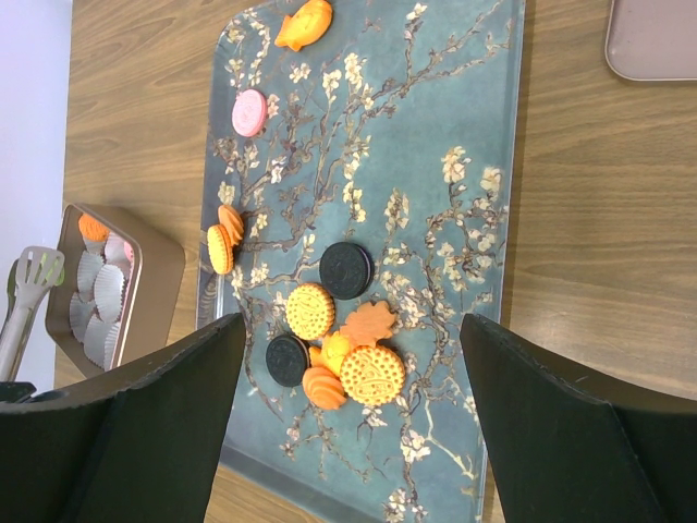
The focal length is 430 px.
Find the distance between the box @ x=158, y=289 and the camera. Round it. 47 centimetres.
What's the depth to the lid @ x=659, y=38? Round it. 24 centimetres.
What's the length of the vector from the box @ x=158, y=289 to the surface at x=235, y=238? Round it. 13 centimetres.
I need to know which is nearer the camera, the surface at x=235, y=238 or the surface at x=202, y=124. The surface at x=235, y=238.
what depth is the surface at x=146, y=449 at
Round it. 8 centimetres.
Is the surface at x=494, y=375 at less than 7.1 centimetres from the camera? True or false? False.
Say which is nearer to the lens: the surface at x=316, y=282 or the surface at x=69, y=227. The surface at x=316, y=282.
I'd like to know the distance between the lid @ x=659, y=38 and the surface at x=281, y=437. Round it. 40 centimetres.
